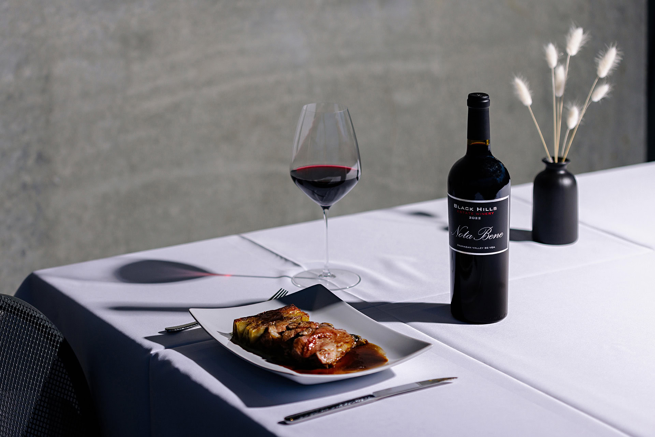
[request] Can you tell how far the wine glass is from the camera? Answer in m. Number only.
[reply] 1.44
[request] For a two-finger grasp, how wide is the wine glass? Answer in m. Number only.
[reply] 0.10
[request] For my lab report, what is the width of the black ceramic vase? Answer in m. Number only.
[reply] 0.07
[request] how long the black ceramic vase in real life
Answer in m. Number only.
[reply] 0.13
[request] How long would a straight line from the knife located at <363, 400> to the wine glass located at <325, 175> be? Answer in m. Number only.
[reply] 0.40
[request] What would a ruler say the wine glass is, lengthwise? Answer in m. Number only.
[reply] 0.26
[request] open gripper how much for the black wine bottle located at <479, 224>? Answer in m. Number only.
[reply] 0.08
[request] What's the end-to-end length of the plated food located at <316, 312>? Answer in m. Number only.
[reply] 0.29
